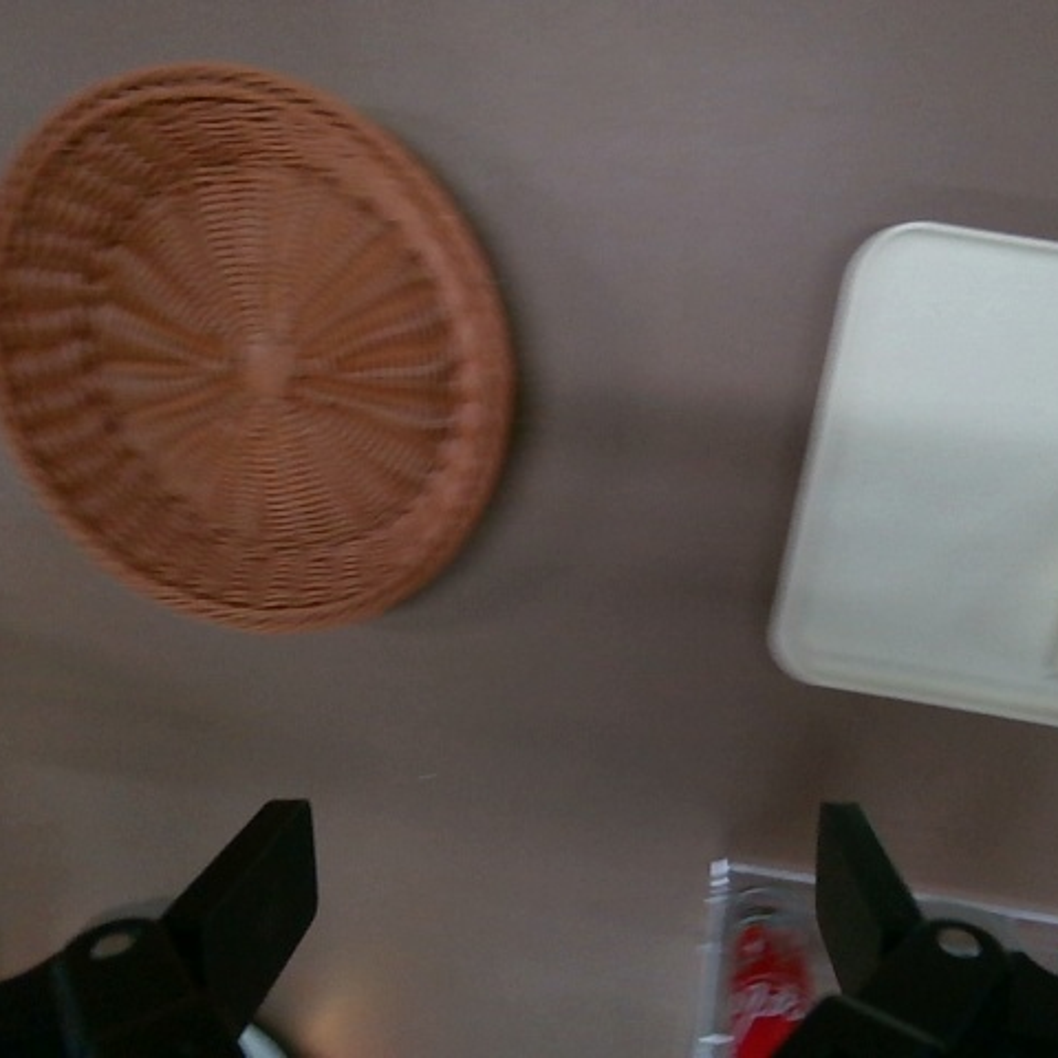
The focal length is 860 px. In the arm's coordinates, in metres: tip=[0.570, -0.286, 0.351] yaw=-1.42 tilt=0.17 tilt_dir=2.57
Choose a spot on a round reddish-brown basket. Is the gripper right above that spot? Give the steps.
Round reddish-brown basket: at (245, 353)
Going straight down, the gripper lands at: (677, 459)
Offset right in the picture ~ -0.246 m
Offset up in the picture ~ 0.063 m
Picture right, in the arm's axes = (cos(yaw), sin(yaw)) = (cos(-1.42), sin(-1.42)) = (0.150, -0.989)
Picture up, in the arm's axes = (-sin(yaw), cos(yaw)) = (0.989, 0.150)
Move = offset right * picture right + offset up * picture up = -0.246 * (0.150, -0.989) + 0.063 * (0.989, 0.150) = (0.025, 0.253) m
Target = tip + move = (0.570, -0.286) + (0.025, 0.253) = (0.595, -0.033) m
Length of the move = sqrt(0.025**2 + 0.253**2) = 0.254 m
Lined up (within 0.02 m)? 0.254 >= 0.02, so no
